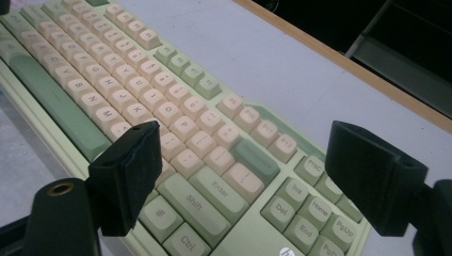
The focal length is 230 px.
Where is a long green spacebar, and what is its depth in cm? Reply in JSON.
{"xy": [90, 141], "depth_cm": 15.4}
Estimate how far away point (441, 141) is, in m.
0.313
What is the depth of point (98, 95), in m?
0.180
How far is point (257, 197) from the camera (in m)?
0.161
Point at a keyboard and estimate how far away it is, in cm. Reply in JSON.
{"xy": [246, 200], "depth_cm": 15.7}
